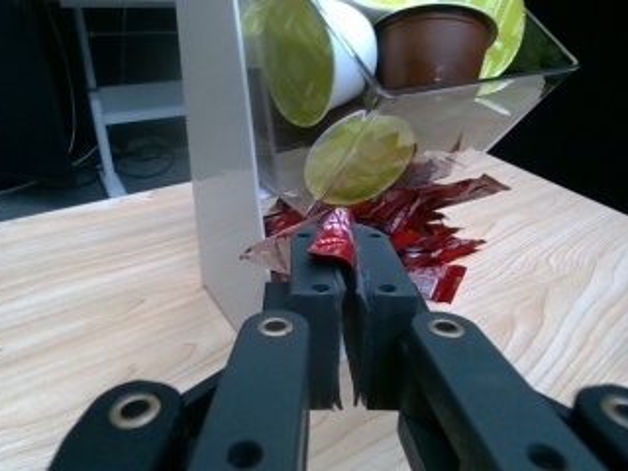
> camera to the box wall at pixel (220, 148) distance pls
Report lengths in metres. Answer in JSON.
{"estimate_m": 0.245}
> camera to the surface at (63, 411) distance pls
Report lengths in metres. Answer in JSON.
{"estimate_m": 0.249}
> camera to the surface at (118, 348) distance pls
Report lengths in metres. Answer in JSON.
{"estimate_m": 0.291}
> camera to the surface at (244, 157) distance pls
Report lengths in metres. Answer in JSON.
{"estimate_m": 0.223}
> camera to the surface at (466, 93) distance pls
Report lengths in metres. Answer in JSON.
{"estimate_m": 0.169}
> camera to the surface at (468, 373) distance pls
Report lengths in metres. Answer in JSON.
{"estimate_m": 0.062}
